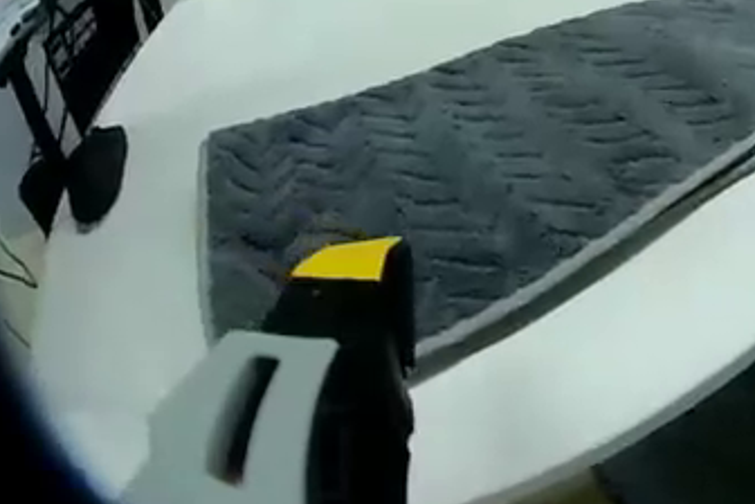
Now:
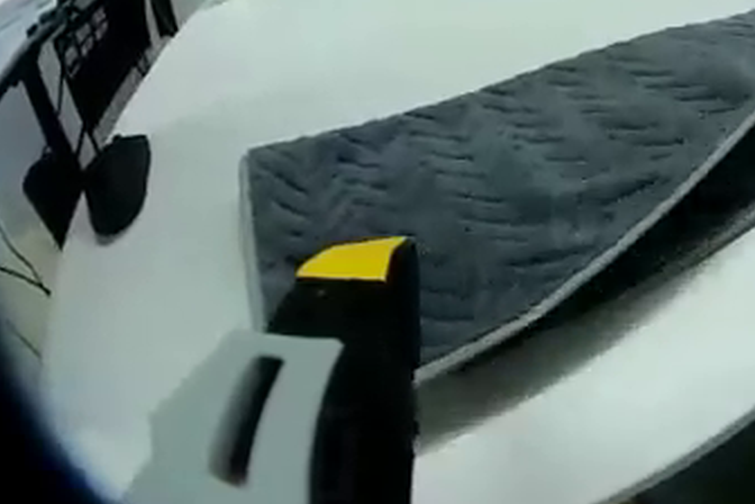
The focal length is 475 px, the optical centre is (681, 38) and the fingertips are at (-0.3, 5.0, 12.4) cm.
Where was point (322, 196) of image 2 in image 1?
[271, 175]
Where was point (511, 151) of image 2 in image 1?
[451, 130]
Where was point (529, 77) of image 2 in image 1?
[479, 55]
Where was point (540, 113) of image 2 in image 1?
[487, 91]
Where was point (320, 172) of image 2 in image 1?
[272, 151]
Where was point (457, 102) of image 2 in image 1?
[405, 82]
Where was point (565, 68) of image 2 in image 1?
[516, 45]
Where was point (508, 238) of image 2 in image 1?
[442, 217]
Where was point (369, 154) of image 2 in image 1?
[321, 134]
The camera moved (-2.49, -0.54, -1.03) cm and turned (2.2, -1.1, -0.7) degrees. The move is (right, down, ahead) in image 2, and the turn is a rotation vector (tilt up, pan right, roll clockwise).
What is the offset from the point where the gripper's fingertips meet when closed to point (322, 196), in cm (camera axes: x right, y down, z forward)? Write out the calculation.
Same point in image 1: (271, 175)
Lens distortion: too large to triangulate
Depth by eye ~ 17.9 cm
Right of the camera ~ -18.1 cm
Down from the camera ~ 8.0 cm
From the fingertips = (right, down, depth) - fingertips = (-18.1, 8.0, 17.9) - (-0.3, 5.0, 12.4) = (-17.8, 3.0, 5.5) cm
Would the fingertips close on that exact spot? no
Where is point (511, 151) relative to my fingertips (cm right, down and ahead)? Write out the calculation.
Same point in image 1: (451, 130)
Lens distortion: too large to triangulate
Depth by eye ~ 23.9 cm
Right of the camera ~ -9.1 cm
Down from the camera ~ 6.1 cm
From the fingertips = (right, down, depth) - fingertips = (-9.1, 6.1, 23.9) - (-0.3, 5.0, 12.4) = (-8.8, 1.1, 11.5) cm
Would the fingertips close on that exact spot? no
